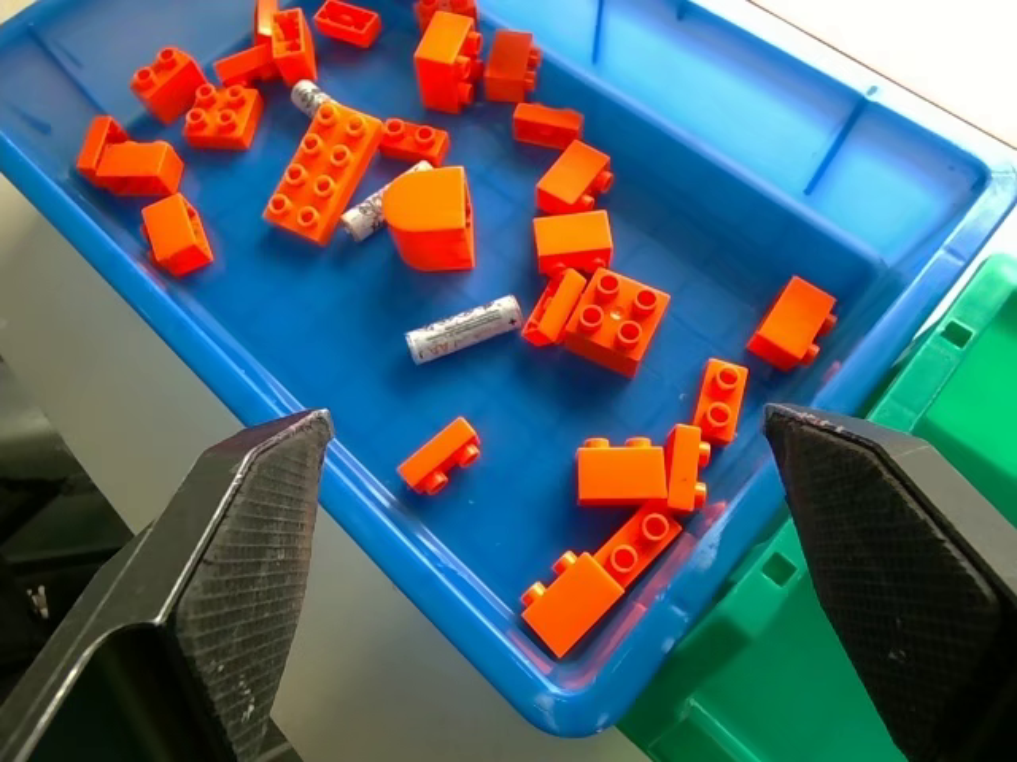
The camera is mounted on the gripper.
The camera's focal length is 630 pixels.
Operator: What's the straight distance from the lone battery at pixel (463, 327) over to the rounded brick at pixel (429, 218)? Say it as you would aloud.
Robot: Four centimetres
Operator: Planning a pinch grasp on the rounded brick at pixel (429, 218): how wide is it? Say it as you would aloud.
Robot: Three centimetres
